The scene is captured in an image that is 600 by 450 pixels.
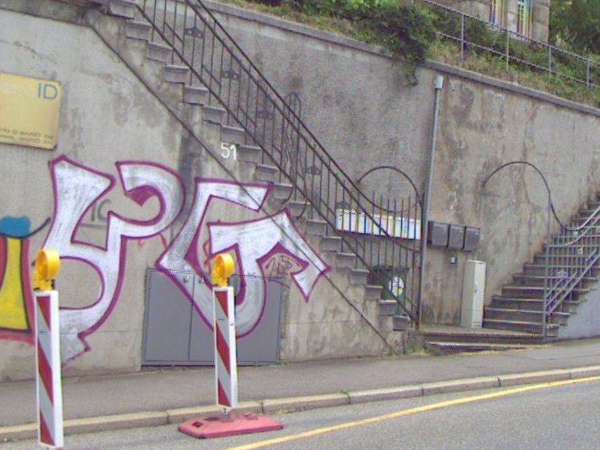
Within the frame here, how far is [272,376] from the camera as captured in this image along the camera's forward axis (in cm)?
990

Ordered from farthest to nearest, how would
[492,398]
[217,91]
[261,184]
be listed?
[217,91] > [261,184] > [492,398]

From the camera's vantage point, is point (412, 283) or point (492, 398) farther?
point (412, 283)

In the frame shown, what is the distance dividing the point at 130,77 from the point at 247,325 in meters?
3.23

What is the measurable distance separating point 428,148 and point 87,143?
7011mm

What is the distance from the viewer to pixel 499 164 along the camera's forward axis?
16243 millimetres

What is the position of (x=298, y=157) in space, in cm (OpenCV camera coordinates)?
(-5, -98, 1324)

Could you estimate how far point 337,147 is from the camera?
1372 cm

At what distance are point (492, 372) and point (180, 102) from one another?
4.92 metres

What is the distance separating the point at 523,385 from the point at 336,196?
444 cm

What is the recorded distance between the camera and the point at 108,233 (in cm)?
971

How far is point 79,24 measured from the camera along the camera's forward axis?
945 cm

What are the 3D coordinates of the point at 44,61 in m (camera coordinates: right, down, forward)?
(-2.74, -1.68, 9.22)

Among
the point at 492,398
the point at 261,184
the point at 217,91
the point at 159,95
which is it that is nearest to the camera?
the point at 492,398

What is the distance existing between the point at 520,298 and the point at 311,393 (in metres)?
7.43

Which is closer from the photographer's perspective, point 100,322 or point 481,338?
point 100,322

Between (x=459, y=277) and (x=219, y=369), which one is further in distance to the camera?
(x=459, y=277)

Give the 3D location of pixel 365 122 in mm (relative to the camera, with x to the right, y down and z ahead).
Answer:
(1022, -1553, 14062)

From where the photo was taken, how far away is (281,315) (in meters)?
11.1

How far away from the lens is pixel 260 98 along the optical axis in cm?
1268

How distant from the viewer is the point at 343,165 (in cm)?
1378

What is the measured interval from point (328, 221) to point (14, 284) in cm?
439

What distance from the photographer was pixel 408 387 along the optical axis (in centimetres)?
994
